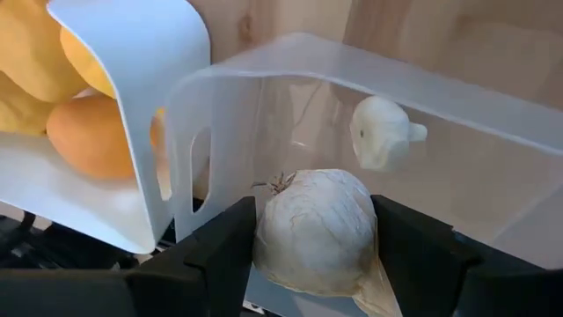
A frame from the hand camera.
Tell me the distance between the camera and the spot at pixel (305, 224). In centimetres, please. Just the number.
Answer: 8.7
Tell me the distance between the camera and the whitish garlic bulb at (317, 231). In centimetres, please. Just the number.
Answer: 8.6
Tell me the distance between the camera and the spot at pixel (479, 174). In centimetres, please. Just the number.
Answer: 16.6
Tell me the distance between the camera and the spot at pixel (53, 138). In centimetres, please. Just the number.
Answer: 18.1
